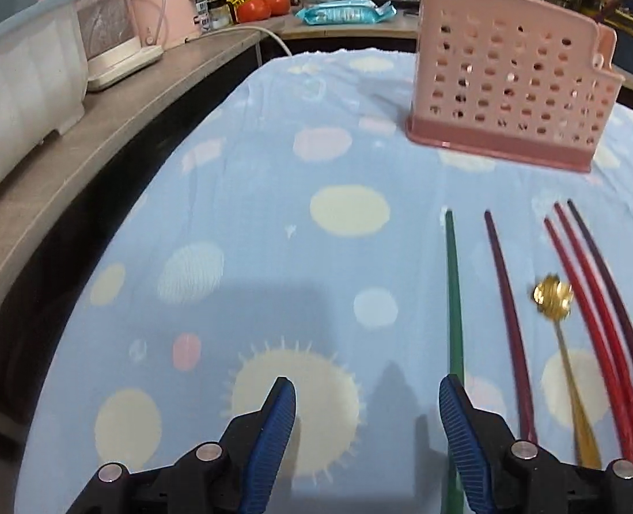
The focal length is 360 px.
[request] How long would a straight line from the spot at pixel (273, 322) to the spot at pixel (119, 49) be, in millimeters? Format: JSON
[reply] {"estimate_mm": 575}
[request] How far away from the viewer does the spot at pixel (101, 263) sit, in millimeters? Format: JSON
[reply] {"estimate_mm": 237}
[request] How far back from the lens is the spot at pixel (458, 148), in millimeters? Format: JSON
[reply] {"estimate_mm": 274}
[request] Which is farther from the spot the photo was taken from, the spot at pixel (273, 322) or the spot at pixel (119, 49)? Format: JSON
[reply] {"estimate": "spot at pixel (119, 49)"}
